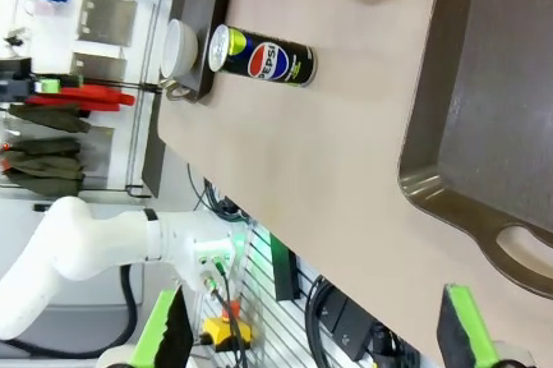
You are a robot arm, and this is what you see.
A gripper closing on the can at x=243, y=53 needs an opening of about 0.048 m.
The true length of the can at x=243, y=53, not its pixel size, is 0.125 m.
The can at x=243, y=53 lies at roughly 0.480 m from the camera.
